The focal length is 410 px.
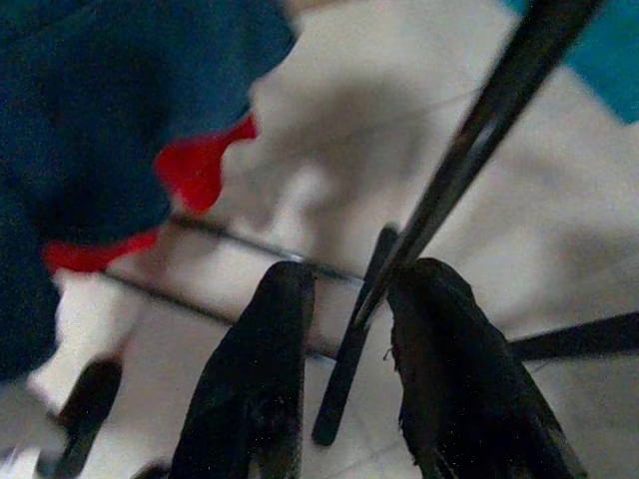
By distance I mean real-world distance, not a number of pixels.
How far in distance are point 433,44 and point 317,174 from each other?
1.413ft

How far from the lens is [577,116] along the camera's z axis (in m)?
0.843

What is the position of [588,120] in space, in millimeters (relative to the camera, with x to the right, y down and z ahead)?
(563, -241, 841)

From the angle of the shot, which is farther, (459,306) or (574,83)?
(574,83)

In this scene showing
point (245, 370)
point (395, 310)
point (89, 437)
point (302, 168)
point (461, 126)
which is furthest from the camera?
point (302, 168)

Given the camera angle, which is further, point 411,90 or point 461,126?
point 411,90

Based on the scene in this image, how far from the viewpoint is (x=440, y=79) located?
2.885 ft

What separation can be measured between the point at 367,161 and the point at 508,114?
639 mm

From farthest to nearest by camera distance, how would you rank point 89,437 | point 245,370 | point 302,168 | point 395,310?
point 302,168, point 89,437, point 395,310, point 245,370

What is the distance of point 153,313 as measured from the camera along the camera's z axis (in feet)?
2.212

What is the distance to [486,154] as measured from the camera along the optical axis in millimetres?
203

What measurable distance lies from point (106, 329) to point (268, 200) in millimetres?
355

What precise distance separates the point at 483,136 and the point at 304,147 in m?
0.656

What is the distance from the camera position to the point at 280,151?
82.0 centimetres

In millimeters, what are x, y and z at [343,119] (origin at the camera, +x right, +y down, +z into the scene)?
(50, -244, 850)

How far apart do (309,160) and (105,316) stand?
1.525 feet

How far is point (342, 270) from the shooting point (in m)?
0.708

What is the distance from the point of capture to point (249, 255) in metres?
0.719

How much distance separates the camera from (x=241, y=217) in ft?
2.461

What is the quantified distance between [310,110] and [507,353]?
2.768ft

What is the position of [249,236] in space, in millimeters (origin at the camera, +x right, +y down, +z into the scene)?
(-129, 2, 734)

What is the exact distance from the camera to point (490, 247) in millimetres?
723

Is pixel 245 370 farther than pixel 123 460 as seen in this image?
No
